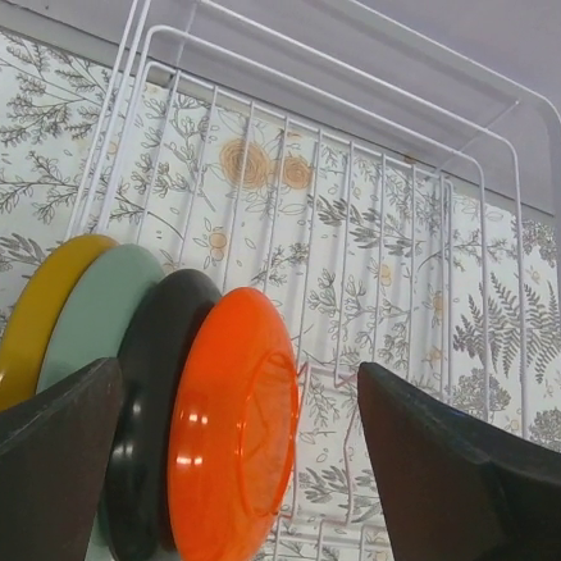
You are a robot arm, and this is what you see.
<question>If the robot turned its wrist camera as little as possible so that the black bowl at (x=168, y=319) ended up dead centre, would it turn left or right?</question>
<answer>left</answer>
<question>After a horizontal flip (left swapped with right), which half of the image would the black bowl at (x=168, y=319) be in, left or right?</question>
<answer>right</answer>
